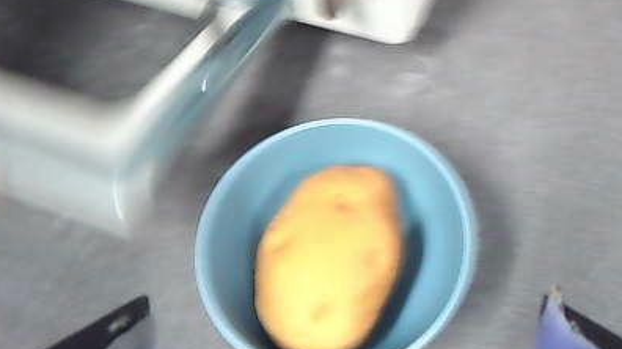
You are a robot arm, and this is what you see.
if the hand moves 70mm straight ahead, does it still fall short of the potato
yes

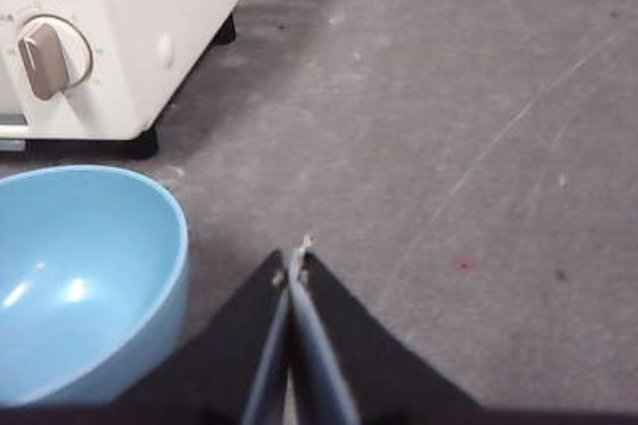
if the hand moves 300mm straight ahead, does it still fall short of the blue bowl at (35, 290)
no

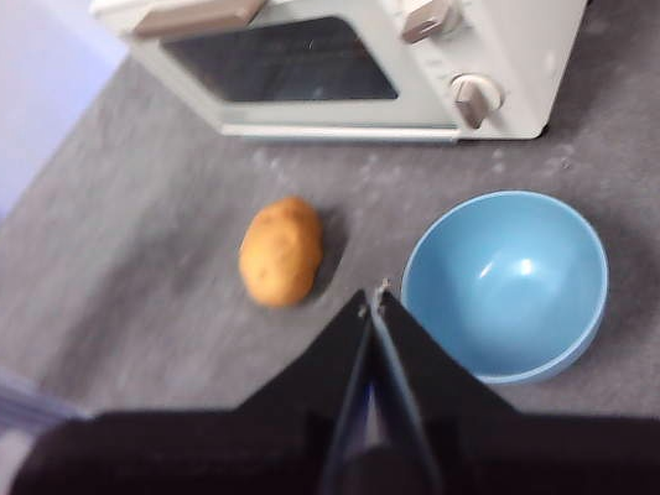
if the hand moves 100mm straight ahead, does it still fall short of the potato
yes

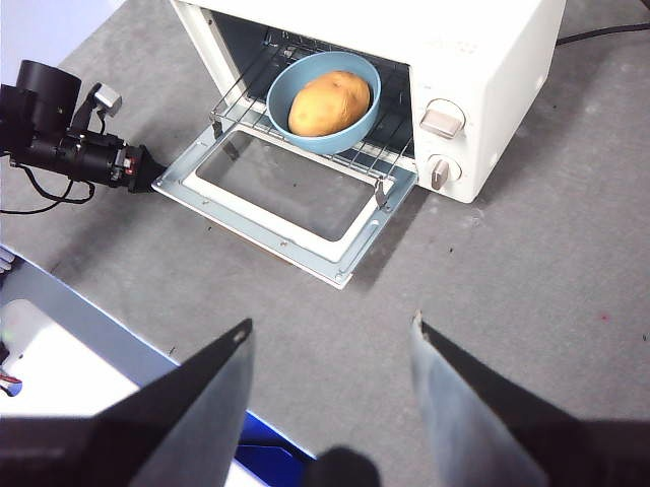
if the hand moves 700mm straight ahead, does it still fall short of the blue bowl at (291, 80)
no

